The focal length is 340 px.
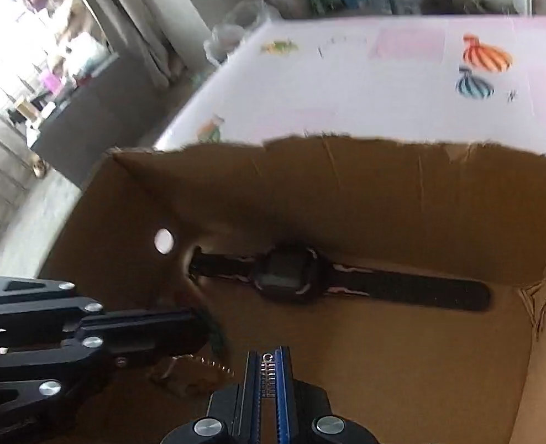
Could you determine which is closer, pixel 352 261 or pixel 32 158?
pixel 352 261

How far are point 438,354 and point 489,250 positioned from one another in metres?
0.069

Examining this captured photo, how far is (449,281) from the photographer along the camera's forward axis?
19.4 centimetres

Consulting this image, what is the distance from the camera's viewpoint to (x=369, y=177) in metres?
0.162

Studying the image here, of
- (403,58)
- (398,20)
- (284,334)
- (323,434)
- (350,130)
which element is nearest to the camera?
(323,434)

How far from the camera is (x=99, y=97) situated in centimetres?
125.8

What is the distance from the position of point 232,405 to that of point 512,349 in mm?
175

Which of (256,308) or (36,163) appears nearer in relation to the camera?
(256,308)

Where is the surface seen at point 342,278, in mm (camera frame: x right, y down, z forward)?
(46, 37, 221)

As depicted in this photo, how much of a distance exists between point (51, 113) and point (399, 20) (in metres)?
1.357

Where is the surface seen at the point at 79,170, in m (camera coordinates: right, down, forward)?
(-0.852, -0.262, 1.332)

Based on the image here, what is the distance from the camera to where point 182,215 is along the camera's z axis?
11.22 inches

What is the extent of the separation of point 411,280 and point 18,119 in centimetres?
203.1

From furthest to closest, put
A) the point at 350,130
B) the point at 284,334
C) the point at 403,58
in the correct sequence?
the point at 403,58 → the point at 350,130 → the point at 284,334

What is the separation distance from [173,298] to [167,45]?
173.6cm

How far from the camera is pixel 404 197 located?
0.163 m

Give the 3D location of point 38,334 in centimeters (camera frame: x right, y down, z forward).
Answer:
(-10.2, 4.5, 11.6)

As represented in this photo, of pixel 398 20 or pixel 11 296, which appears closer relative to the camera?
pixel 11 296

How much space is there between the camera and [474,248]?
16.8 cm

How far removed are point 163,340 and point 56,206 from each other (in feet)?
6.061

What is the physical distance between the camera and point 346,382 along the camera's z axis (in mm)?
188

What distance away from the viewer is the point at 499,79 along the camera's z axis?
0.284 meters

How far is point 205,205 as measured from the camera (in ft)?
0.838
